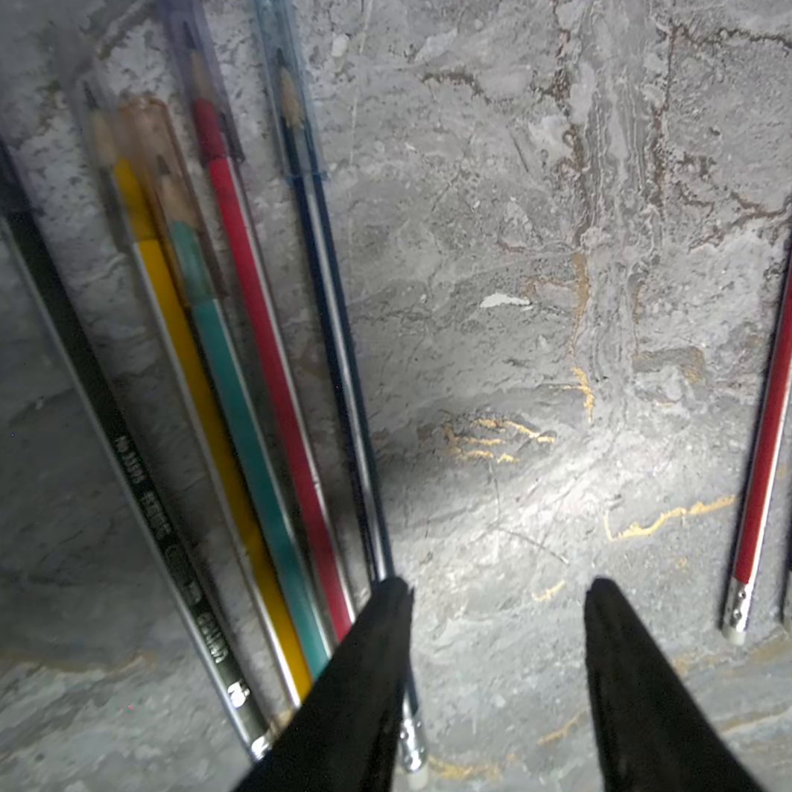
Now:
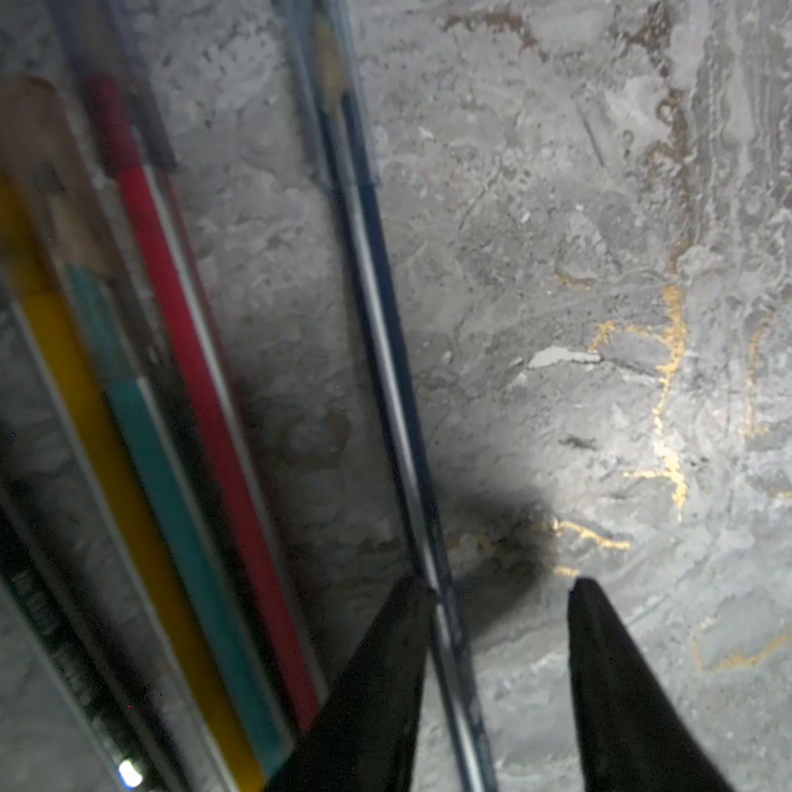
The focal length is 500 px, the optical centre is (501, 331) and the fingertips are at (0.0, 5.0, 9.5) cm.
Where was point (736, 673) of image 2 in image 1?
[636, 541]
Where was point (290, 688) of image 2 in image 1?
[312, 545]
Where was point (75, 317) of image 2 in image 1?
[174, 256]
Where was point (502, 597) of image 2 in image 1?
[462, 477]
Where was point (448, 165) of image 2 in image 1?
[425, 168]
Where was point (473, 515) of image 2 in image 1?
[442, 414]
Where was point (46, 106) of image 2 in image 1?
[160, 119]
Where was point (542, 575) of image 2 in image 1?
[492, 461]
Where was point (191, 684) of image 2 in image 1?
[238, 529]
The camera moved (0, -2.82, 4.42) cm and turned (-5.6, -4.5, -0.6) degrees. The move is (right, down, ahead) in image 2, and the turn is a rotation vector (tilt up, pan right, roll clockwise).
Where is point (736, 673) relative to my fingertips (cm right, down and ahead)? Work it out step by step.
In image 1: (636, 541)
Lens distortion: small
With the camera's turn undone = (636, 541) rotated by (5.6, 4.5, 0.6) degrees = (672, 491)
Disparity in y = 491 - 673 = -182 px
Pixels from centre = 491 - 331 = 160 px
Depth = (focal length * move down - pixels from centre * move ahead) / disparity = (500 * (-2.82) - 160 * 4.42) / (-182) = (-1410 - 707.2) / (-182) = -2117.2 / (-182) = 11.6 cm
Right of the camera: about 5.5 cm
Down from the camera: about 7.5 cm
Offset = (right, down, depth) - fingertips = (5.5, 7.5, 11.6) - (0.0, 5.0, 9.5) = (5.5, 2.5, 2.1) cm
Between the fingers? no
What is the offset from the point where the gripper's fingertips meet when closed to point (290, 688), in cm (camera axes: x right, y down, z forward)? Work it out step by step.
In image 1: (312, 545)
Lens distortion: small
With the camera's turn undone = (312, 545) rotated by (5.6, 4.5, 0.6) degrees = (360, 483)
Disparity in y = 483 - 688 = -205 px
Pixels from centre = 483 - 331 = 152 px
Depth = (focal length * move down - pixels from centre * move ahead) / disparity = (500 * (-2.82) - 152 * 4.42) / (-205) = (-1410 - 671.84) / (-205) = -2081.84 / (-205) = 10.2 cm
Right of the camera: about -4.3 cm
Down from the camera: about 6.9 cm
Offset = (right, down, depth) - fingertips = (-4.3, 6.9, 10.2) - (0.0, 5.0, 9.5) = (-4.3, 1.9, 0.7) cm
Between the fingers? maybe
